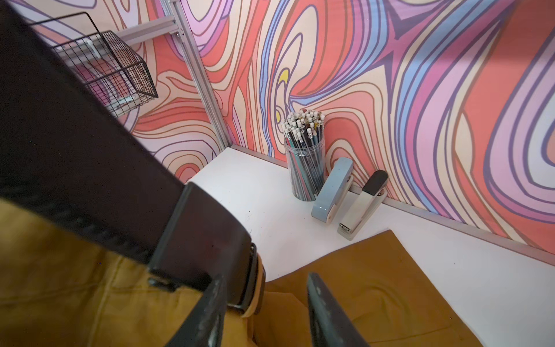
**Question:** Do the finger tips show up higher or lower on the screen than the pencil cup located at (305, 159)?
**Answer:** Lower

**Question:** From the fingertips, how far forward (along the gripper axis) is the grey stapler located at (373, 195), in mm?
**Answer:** 272 mm

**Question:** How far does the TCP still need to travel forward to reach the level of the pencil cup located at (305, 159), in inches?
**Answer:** 12 in

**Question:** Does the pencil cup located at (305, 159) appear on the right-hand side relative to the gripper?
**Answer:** Yes

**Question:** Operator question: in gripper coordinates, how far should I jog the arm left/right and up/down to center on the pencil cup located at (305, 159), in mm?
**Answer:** Right 74 mm, down 68 mm

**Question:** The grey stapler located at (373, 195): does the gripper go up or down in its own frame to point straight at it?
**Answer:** Down

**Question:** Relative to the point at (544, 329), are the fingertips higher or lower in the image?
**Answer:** Higher

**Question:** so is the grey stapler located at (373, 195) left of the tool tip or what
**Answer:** No

